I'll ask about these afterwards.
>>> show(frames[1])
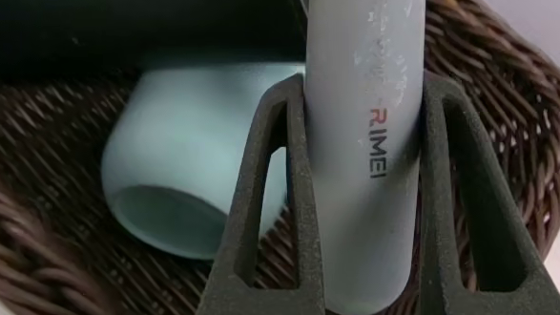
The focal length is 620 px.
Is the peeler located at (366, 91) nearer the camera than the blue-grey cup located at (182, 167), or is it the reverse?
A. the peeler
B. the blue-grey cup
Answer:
A
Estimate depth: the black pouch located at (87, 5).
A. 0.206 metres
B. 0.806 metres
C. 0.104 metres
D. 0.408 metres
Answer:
A
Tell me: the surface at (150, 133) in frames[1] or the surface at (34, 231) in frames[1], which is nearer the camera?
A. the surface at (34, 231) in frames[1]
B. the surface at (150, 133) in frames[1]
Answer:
A
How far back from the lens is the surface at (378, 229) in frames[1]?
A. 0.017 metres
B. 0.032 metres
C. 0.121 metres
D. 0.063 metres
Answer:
C
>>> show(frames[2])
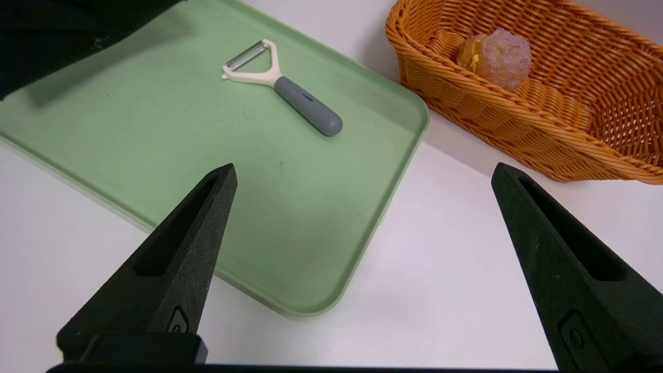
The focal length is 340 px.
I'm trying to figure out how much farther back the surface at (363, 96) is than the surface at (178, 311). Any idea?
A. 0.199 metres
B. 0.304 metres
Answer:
B
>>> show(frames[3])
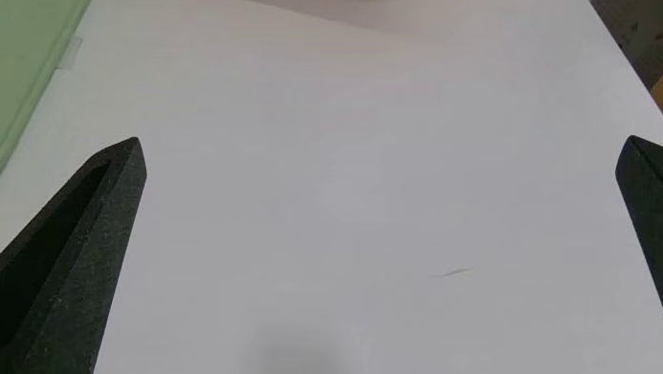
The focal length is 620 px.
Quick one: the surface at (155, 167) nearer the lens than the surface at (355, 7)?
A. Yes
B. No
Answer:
A
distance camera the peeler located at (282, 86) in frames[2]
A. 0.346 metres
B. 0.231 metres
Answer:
A
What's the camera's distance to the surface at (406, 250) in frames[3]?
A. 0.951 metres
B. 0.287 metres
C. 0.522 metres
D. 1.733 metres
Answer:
B
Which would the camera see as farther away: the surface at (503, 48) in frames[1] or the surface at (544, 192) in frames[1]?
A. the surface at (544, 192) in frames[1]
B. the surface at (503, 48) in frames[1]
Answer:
B
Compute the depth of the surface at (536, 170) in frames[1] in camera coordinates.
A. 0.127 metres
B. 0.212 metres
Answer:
B
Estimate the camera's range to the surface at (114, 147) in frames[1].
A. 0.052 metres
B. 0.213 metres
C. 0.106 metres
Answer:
B
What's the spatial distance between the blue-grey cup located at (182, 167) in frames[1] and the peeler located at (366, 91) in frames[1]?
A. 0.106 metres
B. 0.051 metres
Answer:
A
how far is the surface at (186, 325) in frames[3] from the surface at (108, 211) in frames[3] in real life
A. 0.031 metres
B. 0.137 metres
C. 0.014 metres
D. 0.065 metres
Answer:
B
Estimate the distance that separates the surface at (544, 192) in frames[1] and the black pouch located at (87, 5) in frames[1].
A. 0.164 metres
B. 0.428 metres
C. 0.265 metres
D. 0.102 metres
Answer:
A
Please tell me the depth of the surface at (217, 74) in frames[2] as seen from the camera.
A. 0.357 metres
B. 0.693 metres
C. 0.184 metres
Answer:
A
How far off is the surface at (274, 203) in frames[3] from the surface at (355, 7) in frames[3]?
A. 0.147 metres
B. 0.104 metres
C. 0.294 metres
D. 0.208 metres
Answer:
D
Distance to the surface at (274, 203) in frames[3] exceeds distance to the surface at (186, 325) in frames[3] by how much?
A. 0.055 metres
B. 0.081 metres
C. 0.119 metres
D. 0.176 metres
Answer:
A
